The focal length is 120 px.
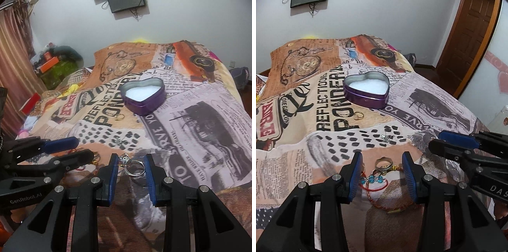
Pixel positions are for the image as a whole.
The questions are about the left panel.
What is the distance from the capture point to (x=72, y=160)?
11.4cm

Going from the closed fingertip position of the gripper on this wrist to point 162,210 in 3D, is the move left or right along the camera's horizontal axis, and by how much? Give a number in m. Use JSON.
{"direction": "right", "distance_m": 0.033}

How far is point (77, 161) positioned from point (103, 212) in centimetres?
6.0

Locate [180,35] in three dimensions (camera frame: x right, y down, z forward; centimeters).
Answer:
(60.9, -103.7, 96.2)

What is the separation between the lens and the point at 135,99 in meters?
0.236

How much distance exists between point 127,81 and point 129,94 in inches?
3.89

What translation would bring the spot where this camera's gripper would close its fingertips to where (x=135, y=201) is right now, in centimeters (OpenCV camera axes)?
(0.5, 4.3, -1.7)

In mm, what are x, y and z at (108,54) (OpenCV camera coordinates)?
(-106, -428, 619)

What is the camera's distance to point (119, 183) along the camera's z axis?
0.124 meters

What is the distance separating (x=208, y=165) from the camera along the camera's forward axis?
121mm

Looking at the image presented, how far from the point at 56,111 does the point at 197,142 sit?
402 millimetres

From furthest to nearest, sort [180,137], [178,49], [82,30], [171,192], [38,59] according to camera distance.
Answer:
[38,59] → [82,30] → [178,49] → [180,137] → [171,192]

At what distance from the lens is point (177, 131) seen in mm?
181

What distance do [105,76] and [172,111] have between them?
488mm

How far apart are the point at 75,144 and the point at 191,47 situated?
0.771m

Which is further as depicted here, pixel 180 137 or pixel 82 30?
pixel 82 30

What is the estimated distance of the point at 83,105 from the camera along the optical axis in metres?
0.356

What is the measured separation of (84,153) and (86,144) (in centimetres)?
7.5

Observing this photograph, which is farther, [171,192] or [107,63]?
[107,63]

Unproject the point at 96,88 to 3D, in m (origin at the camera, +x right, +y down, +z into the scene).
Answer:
(-0.100, -0.129, 0.392)

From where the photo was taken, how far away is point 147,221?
0.095 meters

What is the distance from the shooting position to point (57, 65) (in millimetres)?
1275

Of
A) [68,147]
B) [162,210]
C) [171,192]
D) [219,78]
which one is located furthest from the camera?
[219,78]

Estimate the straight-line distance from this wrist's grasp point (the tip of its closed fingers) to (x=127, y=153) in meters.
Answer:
0.045

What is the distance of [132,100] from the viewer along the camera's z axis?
223mm

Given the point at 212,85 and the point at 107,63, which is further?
the point at 107,63

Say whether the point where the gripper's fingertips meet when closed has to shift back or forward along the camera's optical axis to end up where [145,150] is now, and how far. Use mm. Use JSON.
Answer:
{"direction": "forward", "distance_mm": 39}
